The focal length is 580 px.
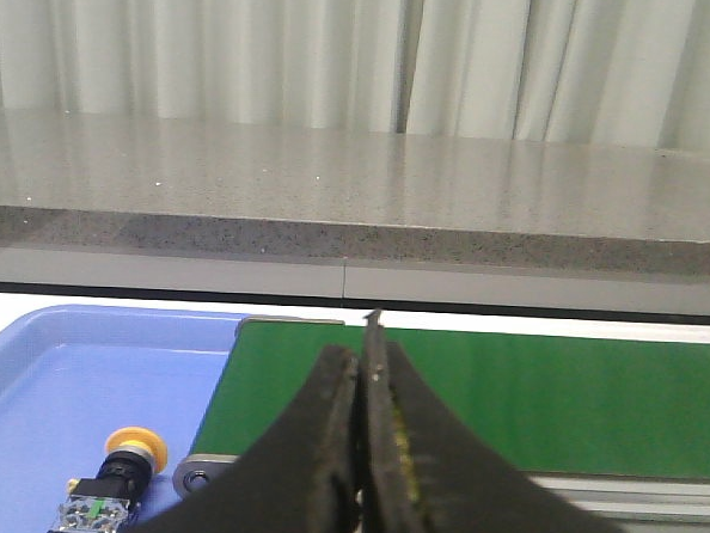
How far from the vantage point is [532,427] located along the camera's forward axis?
0.338 meters

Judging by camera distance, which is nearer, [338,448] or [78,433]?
[338,448]

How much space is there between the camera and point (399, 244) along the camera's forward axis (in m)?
0.599

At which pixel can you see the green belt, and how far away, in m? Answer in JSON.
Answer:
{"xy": [549, 398], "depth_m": 0.366}

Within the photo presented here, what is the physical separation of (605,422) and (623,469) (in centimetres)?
4.0

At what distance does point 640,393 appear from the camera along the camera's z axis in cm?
37.3

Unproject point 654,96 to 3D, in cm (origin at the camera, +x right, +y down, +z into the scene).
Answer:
(56.8, -32.4, 110.7)

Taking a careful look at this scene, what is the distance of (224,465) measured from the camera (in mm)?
304

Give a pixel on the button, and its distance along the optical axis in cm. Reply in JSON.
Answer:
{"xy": [110, 488], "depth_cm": 33.3}

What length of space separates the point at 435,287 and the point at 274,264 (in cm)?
17.2

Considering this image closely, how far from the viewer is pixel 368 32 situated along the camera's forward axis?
104.6 centimetres

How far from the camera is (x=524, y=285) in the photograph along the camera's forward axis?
0.617 m

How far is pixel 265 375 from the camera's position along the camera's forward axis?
1.250 ft

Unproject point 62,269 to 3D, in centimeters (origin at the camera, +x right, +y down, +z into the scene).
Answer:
(-30.2, 0.3, 61.3)

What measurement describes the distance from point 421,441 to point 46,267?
0.627 metres

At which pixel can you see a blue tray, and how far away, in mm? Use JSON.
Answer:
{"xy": [48, 381], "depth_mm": 472}

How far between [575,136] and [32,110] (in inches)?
41.37

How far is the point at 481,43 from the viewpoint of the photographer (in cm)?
105.8

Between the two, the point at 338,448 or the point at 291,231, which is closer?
the point at 338,448

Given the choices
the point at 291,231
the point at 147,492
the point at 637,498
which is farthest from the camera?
the point at 291,231
